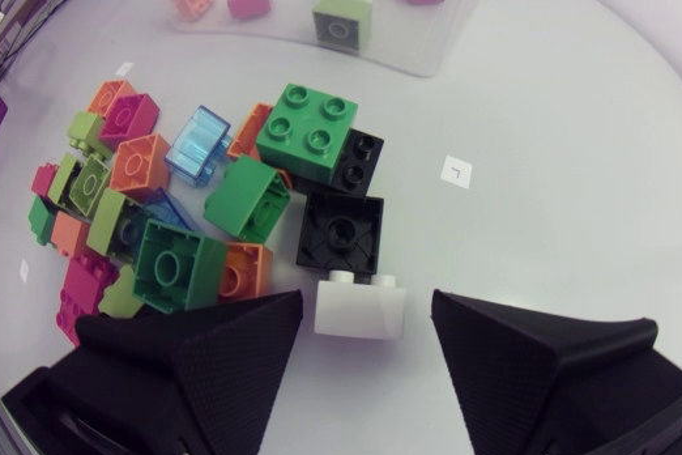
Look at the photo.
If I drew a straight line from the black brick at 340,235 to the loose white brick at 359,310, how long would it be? 3.3cm.
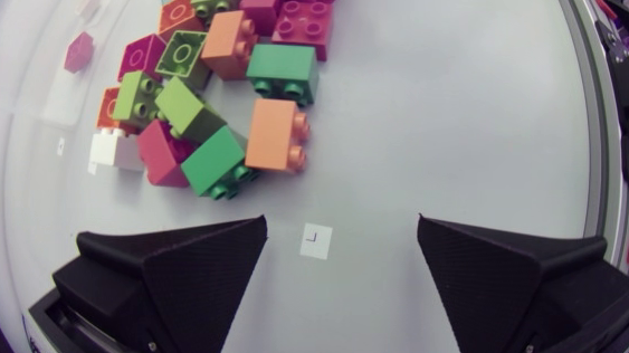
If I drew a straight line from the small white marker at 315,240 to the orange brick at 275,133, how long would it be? 6.2cm.
